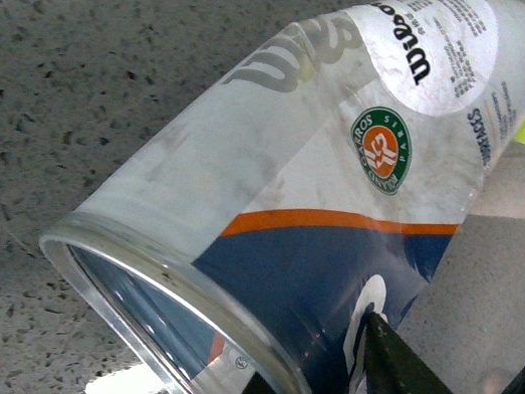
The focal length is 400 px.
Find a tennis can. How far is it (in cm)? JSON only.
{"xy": [331, 201], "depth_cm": 9.4}
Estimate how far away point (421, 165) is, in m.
0.124
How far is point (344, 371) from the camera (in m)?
0.089
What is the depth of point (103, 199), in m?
0.076
